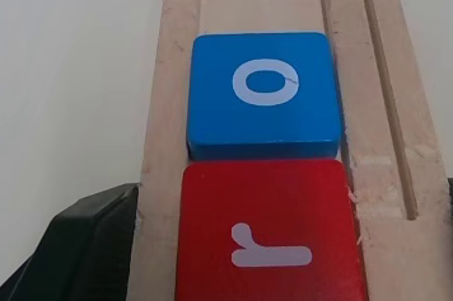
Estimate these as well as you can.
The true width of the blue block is three centimetres.
